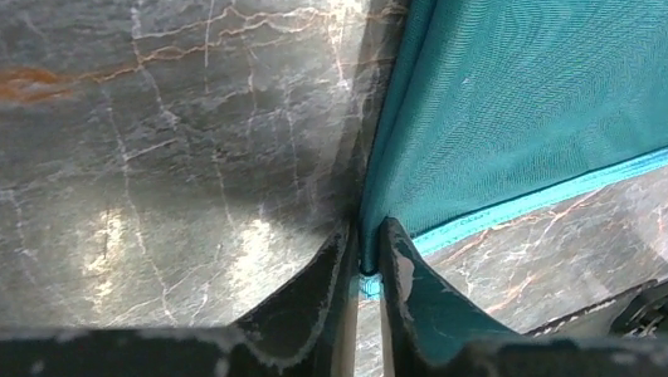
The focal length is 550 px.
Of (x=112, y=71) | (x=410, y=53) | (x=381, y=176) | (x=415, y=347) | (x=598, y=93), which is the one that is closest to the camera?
(x=415, y=347)

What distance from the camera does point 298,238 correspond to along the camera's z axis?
143 mm

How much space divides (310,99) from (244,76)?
0.017 meters

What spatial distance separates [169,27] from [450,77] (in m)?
0.064

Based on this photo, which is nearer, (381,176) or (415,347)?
(415,347)

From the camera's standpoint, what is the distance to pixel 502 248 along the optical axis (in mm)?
220

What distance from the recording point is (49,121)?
0.288 ft

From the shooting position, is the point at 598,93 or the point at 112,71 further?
the point at 598,93

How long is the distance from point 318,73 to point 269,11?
18mm

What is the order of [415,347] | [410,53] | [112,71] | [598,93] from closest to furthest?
[415,347], [112,71], [410,53], [598,93]

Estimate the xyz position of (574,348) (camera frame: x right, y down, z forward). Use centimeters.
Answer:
(1.5, 1.0, 3.3)

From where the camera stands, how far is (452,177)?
0.155m

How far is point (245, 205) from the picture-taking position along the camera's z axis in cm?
12.4

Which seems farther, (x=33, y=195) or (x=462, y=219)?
(x=462, y=219)

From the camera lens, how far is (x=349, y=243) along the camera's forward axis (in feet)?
0.404

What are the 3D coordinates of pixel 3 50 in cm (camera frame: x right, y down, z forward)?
(-4.6, -1.9, 7.7)

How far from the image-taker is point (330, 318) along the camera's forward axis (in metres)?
0.083

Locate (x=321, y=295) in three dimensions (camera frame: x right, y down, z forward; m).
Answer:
(-0.002, 0.018, 0.092)

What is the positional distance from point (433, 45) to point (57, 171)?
7.5 centimetres

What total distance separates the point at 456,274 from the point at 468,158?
0.248ft

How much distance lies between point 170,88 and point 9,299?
0.175 feet

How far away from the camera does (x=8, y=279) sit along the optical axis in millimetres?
106

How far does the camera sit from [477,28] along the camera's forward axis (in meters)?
0.117
